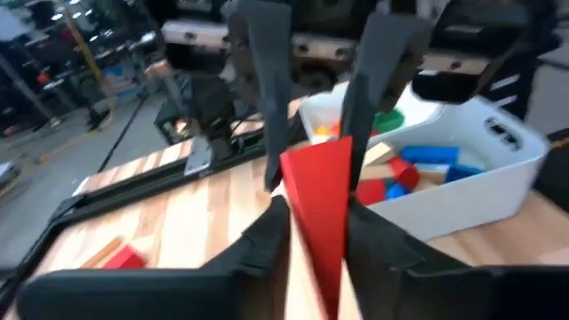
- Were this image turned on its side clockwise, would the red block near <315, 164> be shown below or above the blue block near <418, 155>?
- Above
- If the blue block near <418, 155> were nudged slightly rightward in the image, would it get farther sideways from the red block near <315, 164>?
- Yes
